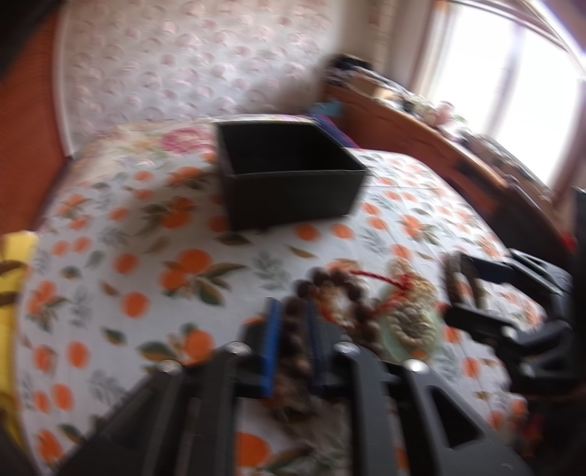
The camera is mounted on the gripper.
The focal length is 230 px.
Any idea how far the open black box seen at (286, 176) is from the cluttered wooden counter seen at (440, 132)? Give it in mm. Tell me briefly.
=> Around 1493mm.
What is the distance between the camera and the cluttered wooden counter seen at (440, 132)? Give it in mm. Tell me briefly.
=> Approximately 1077mm.
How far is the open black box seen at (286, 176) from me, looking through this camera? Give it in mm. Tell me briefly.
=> Close to 162mm.
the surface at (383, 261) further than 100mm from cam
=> Yes.
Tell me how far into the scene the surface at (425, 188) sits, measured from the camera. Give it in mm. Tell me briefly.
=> About 332mm from the camera.
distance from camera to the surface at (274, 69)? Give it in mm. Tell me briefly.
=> The camera is 1524mm from the surface at (274, 69).
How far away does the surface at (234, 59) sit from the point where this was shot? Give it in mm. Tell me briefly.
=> 1337mm or so.
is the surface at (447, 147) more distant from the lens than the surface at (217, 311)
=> Yes.
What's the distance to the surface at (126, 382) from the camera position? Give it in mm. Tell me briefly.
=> 94mm, roughly.
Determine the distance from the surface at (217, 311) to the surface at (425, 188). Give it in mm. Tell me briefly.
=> roughly 368mm
